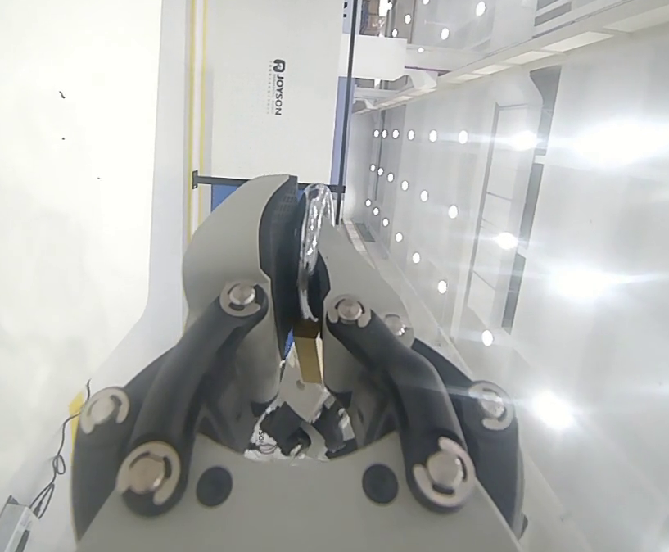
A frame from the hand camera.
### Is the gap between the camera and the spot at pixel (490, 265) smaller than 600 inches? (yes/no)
yes

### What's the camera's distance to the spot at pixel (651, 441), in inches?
~165.1 inches

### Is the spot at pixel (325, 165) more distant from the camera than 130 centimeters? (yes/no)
yes

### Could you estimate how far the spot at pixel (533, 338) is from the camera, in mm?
~5662 millimeters

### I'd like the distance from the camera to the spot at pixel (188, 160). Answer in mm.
~2842 millimeters

